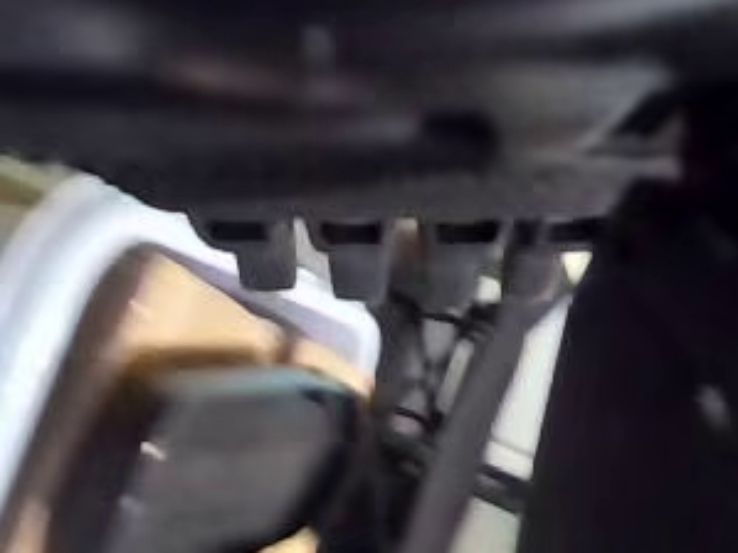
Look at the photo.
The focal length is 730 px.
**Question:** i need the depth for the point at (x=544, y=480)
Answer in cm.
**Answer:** 5.9 cm

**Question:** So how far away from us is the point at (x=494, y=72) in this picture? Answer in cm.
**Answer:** 4.8 cm

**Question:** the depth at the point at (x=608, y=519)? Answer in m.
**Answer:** 0.051 m

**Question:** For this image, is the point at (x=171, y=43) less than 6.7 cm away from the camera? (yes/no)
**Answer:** yes

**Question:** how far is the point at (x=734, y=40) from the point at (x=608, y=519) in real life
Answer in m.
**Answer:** 0.033 m

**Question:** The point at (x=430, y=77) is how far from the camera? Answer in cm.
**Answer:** 4.9 cm

